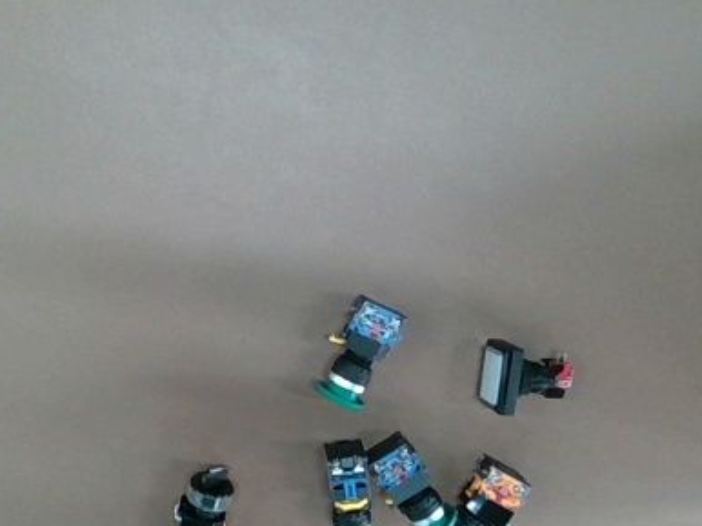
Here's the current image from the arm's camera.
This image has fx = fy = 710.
1. how far is it the green-capped buttons at column 366, row 501 to pixel column 410, row 204
Use centimeters. Tell me briefly.
22.1cm or so.
2. Q: distance between pixel column 137, row 31 and pixel column 430, row 470? Use centimeters. Answer in a sentence.
That's roughly 39.2cm.
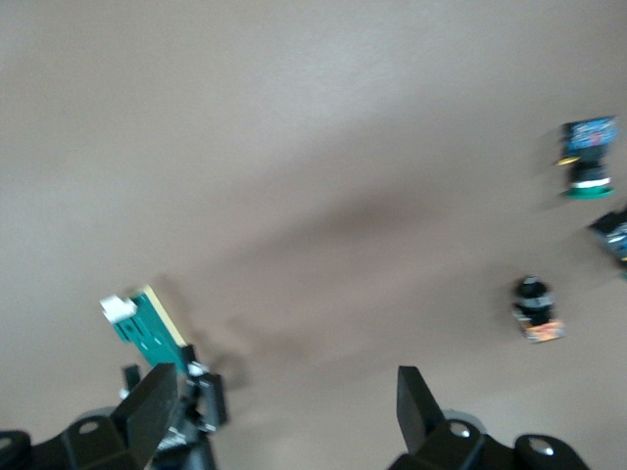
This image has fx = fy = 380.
3. how far is it the switch at column 144, row 325 to pixel column 277, row 377
Use centimeters. Tell me briefly.
18.9cm or so.
4. Q: distance between pixel column 427, row 246 and pixel column 90, row 159? Use centimeters. Answer in a sentence.
That's roughly 40.8cm.
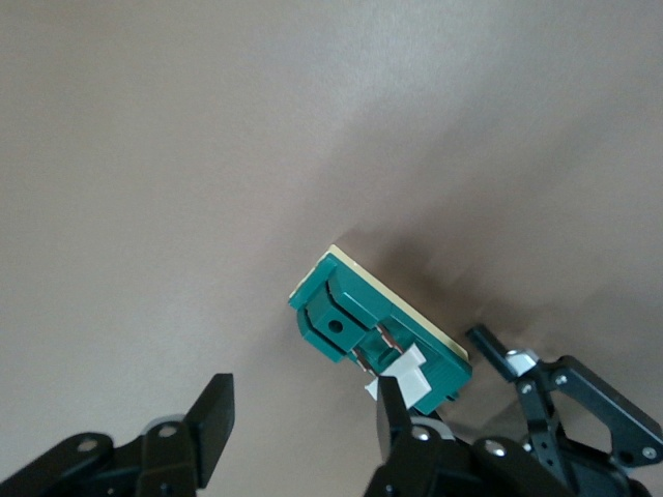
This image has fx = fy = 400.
5. how far is it the load switch at column 379, row 332 to pixel column 128, row 300
Use centimeters. Tell me briefly.
19.7cm or so.
6. Q: distance between pixel column 474, row 257 and pixel column 195, row 298? Use centimeters. Answer in a sentence.
That's roughly 19.9cm.
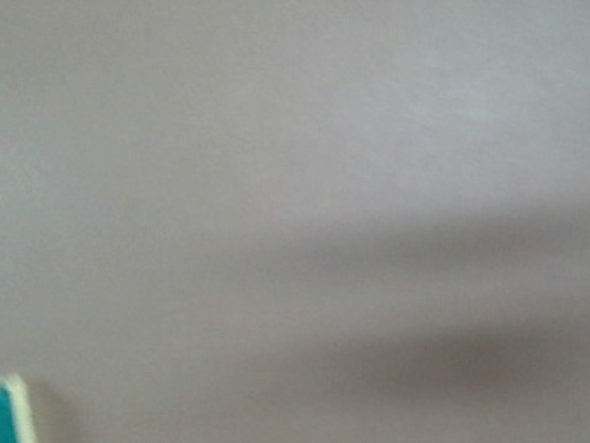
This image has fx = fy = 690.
7. how far is it pixel column 374, row 227 to pixel column 250, row 179
Use centimeters. Tell me briefly.
8.6cm or so.
8. Q: distance between pixel column 243, row 369 and pixel column 408, row 248? Use centimeters. Answer in a sentence.
That's roughly 13.9cm.
